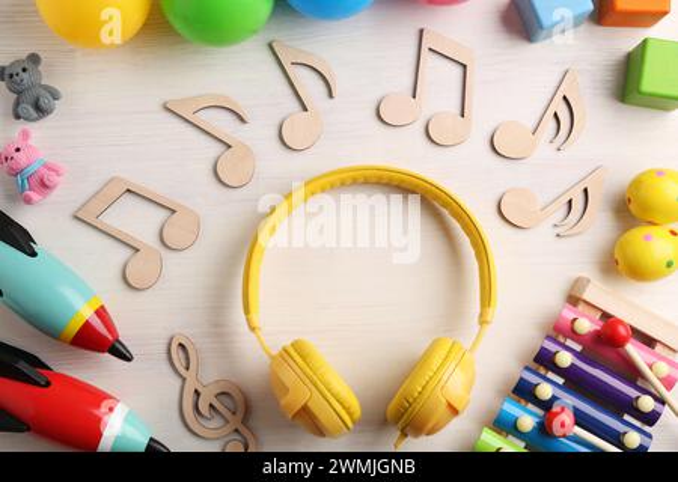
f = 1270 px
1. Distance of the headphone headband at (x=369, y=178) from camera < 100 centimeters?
yep
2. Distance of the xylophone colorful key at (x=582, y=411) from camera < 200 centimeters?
yep
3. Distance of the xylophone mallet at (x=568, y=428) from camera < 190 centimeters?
yep
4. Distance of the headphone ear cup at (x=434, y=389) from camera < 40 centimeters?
nope
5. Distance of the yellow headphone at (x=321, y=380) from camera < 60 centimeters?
nope
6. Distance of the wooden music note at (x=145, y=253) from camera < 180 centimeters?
yep
